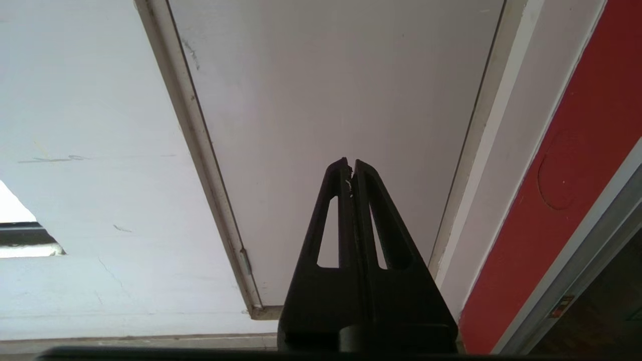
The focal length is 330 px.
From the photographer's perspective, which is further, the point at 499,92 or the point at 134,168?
the point at 134,168

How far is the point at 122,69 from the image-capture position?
519mm

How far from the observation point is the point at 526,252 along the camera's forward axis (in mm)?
659

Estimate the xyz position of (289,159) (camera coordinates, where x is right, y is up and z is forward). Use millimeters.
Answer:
(-67, 50, 672)

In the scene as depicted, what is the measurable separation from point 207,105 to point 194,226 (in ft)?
1.021

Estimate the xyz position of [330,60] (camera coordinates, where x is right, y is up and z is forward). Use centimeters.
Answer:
(1.4, 20.4, 54.1)

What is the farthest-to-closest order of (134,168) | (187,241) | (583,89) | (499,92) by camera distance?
(187,241) > (134,168) > (499,92) > (583,89)

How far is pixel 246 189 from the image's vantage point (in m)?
0.725

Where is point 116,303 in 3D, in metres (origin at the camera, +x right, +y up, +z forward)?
(-0.628, -0.366, 0.988)

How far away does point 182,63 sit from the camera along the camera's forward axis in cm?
54.0

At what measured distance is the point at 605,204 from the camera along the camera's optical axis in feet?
1.534

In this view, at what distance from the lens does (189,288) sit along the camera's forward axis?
36.70 inches

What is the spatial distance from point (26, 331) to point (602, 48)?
1.709 metres

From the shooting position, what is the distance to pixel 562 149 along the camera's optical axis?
1.801ft

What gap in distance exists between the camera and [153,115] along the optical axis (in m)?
0.573

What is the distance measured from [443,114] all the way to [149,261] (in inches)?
31.35

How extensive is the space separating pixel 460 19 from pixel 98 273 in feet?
3.405

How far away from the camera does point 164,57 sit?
52.5 cm

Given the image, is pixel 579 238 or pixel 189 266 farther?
pixel 189 266

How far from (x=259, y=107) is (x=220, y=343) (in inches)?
36.06

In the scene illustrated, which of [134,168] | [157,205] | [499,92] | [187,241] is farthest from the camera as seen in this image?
[187,241]

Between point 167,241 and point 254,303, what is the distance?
379 millimetres

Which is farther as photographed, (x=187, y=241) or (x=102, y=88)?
(x=187, y=241)
